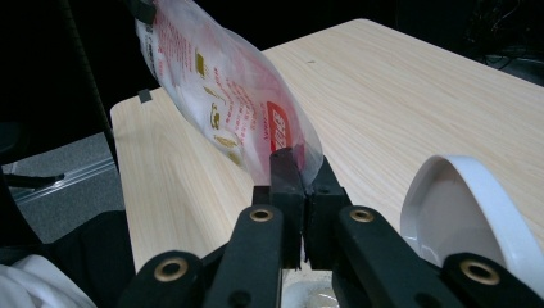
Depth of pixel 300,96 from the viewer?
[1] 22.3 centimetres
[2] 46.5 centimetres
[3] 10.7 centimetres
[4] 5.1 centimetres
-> 2
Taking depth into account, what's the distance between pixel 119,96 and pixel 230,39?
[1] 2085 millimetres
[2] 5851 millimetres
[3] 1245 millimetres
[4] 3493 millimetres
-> 3
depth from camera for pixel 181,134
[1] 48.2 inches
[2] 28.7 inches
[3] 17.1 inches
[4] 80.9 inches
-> 3
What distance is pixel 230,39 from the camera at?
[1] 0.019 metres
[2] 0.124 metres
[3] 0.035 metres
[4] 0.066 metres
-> 2
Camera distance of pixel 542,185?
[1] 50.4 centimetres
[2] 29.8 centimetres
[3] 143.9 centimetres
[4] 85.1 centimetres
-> 2
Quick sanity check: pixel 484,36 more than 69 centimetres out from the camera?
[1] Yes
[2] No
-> 1
